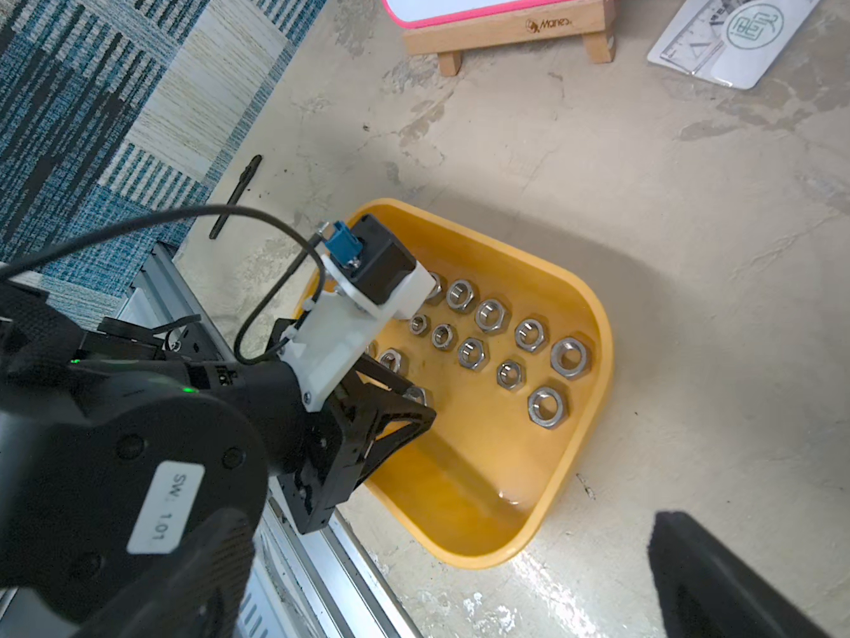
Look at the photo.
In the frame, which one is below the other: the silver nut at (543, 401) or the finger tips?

the finger tips

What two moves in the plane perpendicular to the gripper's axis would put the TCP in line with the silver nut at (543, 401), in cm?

6.3 centimetres right and 10.4 centimetres down

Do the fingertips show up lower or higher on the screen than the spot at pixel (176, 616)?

higher

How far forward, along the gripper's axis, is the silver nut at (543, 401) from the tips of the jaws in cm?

~17.2 centimetres

